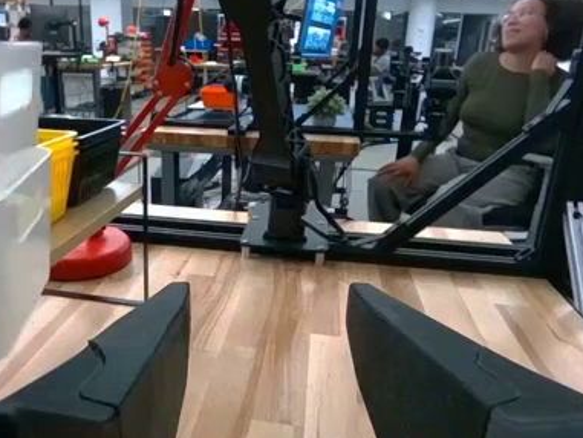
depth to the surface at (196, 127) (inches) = 69.6
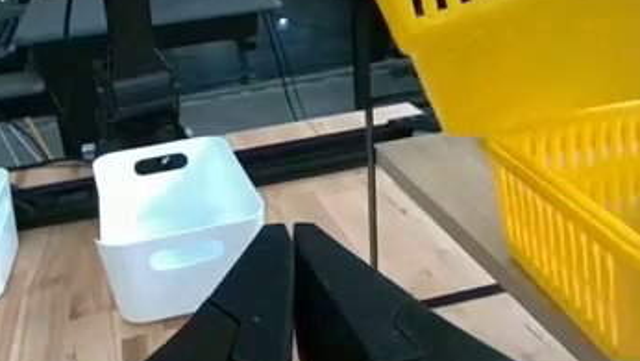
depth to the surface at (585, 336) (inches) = 10.0
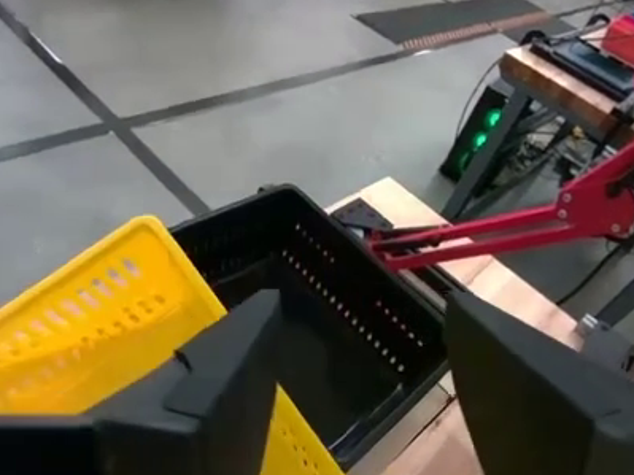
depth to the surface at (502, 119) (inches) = 60.1
